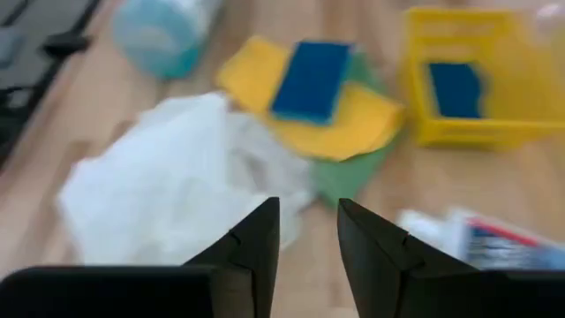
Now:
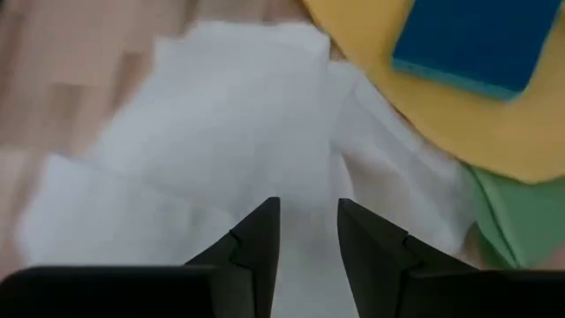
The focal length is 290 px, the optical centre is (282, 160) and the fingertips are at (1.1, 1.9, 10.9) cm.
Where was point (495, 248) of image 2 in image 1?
[331, 198]
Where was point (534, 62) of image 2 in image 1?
[332, 100]
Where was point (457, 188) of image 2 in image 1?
[311, 173]
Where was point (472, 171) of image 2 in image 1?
[317, 163]
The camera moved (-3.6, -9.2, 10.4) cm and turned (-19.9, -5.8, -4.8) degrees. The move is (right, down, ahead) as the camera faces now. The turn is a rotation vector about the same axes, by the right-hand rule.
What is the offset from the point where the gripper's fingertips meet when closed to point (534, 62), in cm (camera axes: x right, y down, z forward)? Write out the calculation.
In image 1: (332, 100)
Lens distortion: small
Corrected for the turn = (332, 100) rotated by (19.9, 5.8, 4.8) degrees = (384, -15)
Shift in x = 384 - 534 = -150 px
Pixels from centre = 384 - 282 = 102 px
Depth = (focal length * move right - pixels from centre * move ahead) / shift = (290 * (-3.6) - 102 * 10.4) / (-150) = (-1044 - 1060.8) / (-150) = -2104.8 / (-150) = 14.0 cm
Right of the camera ≈ 12.3 cm
Down from the camera ≈ -4.8 cm
From the fingertips = (right, down, depth) - fingertips = (12.3, -4.8, 14.0) - (1.1, 1.9, 10.9) = (11.2, -6.7, 3.1) cm
Is that point where the fingertips would close? no
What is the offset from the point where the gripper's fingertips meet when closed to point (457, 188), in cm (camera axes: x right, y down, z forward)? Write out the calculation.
In image 1: (311, 173)
Lens distortion: small
Corrected for the turn = (311, 173) rotated by (19.9, 5.8, 4.8) degrees = (346, 73)
Shift in y = 73 - 188 = -115 px
Pixels from centre = 73 - 160 = -87 px
Depth = (focal length * move down - pixels from centre * move ahead) / shift = (290 * (-9.2) - (-87) * 10.4) / (-115) = (-2668 - (-904.8)) / (-115) = -1763.2 / (-115) = 15.3 cm
Right of the camera = (x - centre x) * depth / focal length = (457 - 282) * 15.3 / 290 = 9.2 cm
Down from the camera = (y - centre y) * depth / focal length = (188 - 160) * 15.3 / 290 = 1.5 cm
From the fingertips = (right, down, depth) - fingertips = (9.2, 1.5, 15.3) - (1.1, 1.9, 10.9) = (8.1, -0.4, 4.4) cm
Is that point where the fingertips would close? no
